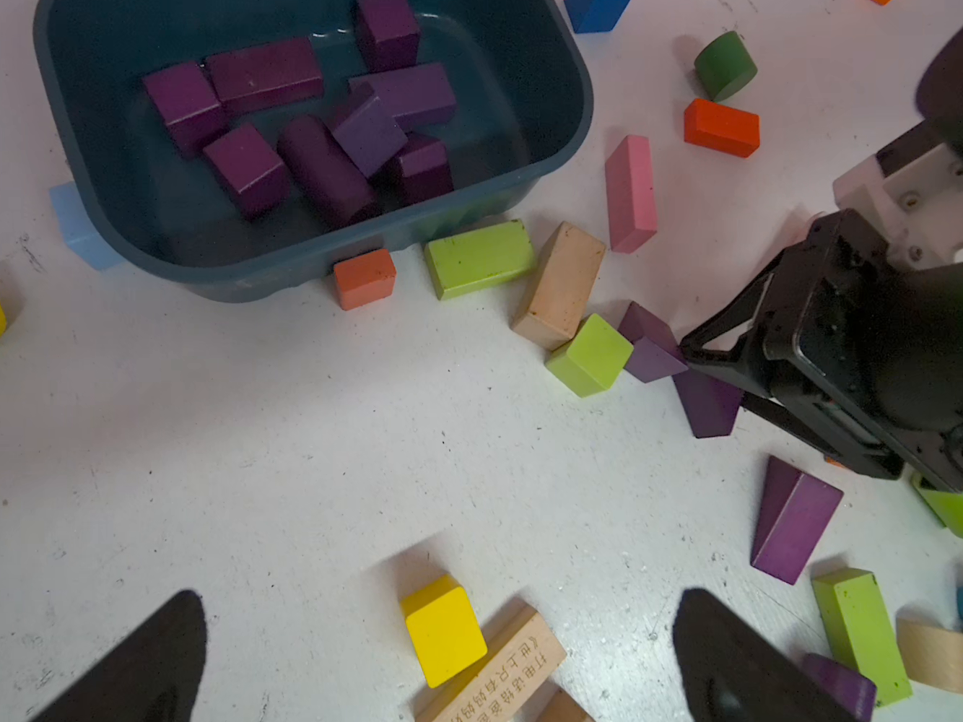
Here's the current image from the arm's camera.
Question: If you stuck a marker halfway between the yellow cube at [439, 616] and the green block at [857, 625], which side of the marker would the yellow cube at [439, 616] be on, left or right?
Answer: left

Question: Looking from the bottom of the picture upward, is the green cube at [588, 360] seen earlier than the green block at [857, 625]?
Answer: no

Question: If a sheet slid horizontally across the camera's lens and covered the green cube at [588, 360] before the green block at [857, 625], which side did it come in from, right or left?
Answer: left

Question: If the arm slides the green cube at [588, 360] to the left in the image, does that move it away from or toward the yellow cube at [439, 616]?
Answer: toward

